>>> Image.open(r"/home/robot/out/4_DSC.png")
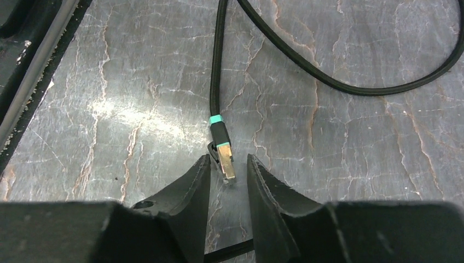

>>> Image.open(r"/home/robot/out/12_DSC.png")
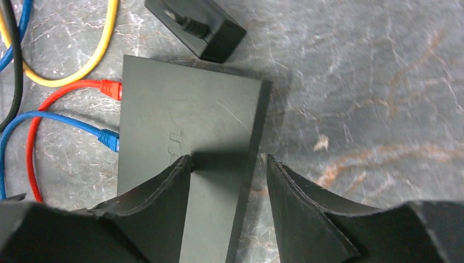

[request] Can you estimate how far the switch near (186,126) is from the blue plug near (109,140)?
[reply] 8.3 cm
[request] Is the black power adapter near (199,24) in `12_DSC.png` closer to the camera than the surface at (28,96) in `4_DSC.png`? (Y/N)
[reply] Y
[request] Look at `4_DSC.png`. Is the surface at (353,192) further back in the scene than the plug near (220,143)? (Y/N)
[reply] Y
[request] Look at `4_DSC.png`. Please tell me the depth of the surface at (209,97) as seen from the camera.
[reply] 16.6 cm
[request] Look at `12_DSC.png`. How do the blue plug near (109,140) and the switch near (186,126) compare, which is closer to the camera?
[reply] the switch
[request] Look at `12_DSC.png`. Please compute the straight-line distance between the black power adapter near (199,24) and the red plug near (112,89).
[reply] 10.3 cm
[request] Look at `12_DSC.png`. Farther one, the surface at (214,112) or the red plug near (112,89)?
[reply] the red plug near (112,89)
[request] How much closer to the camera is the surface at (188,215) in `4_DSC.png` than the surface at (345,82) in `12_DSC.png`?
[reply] 6.3 cm
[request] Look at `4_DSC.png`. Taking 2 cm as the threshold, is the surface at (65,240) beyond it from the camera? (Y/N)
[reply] Y
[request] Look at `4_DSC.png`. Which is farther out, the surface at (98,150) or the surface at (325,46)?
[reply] the surface at (325,46)
